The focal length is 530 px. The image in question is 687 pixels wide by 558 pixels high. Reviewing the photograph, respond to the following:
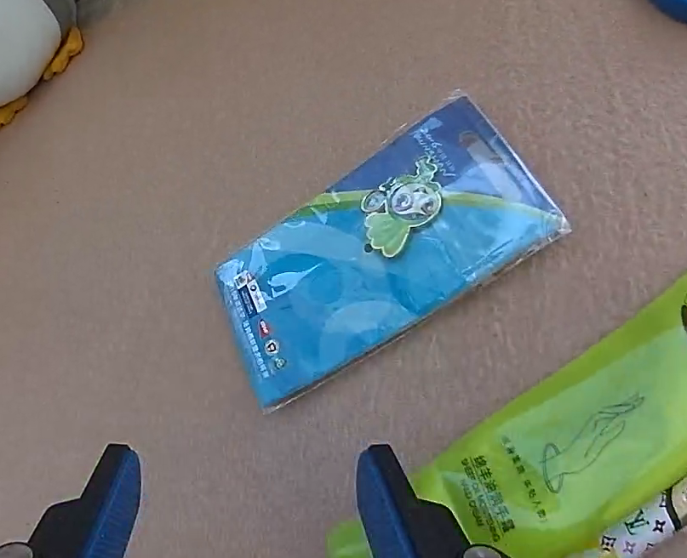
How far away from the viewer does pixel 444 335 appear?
15.3cm

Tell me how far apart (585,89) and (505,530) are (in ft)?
0.442

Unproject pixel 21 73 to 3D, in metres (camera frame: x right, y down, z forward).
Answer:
(-0.213, -0.149, 0.293)

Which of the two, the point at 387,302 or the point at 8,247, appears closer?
the point at 387,302

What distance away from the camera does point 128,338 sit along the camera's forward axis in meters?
0.207

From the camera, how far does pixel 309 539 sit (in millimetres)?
151

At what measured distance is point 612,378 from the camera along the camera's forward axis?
0.120 metres

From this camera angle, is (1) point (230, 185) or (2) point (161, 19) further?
(2) point (161, 19)

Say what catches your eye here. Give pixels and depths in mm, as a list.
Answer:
- small patterned pouch (644, 532): 105 mm
- green tube (610, 429): 113 mm

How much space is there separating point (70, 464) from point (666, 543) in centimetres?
23.3

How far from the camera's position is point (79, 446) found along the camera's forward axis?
0.203m

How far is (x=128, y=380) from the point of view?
0.201 m

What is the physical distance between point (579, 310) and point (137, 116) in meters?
0.225

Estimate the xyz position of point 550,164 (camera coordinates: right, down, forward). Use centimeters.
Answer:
(6.6, -3.6, 15.3)

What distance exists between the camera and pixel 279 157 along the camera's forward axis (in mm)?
199

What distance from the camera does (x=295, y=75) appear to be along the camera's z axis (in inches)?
8.20

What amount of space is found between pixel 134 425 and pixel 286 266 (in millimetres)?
92

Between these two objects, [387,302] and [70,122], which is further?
[70,122]
